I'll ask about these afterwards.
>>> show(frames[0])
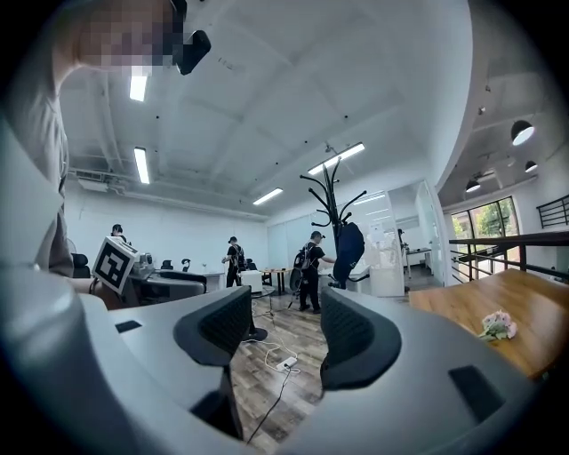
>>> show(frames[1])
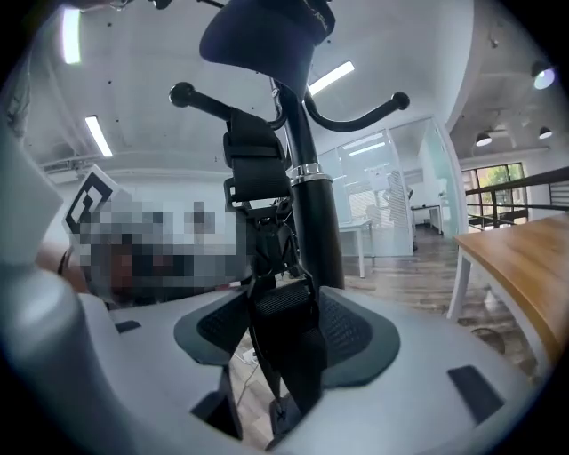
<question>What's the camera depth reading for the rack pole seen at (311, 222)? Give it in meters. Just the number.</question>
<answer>0.13</answer>
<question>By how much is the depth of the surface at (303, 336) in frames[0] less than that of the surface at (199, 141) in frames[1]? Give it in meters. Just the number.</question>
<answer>1.59</answer>
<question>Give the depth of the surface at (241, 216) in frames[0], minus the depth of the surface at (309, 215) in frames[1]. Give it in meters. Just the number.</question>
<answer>4.97</answer>
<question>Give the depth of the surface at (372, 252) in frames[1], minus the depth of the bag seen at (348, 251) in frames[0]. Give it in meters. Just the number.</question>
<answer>1.84</answer>
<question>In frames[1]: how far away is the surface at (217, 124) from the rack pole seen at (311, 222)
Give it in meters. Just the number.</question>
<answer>4.10</answer>
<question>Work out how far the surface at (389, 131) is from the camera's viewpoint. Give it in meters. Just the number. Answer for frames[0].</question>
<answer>2.18</answer>
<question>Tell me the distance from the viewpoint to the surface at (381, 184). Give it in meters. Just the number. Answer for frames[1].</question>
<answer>2.13</answer>
